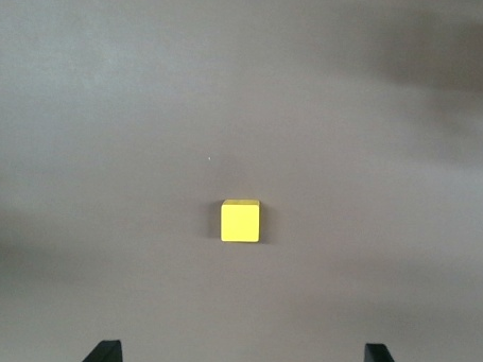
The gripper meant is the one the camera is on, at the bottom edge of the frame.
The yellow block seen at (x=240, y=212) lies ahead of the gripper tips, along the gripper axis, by 377 millimetres.
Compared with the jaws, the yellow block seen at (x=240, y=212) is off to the left.
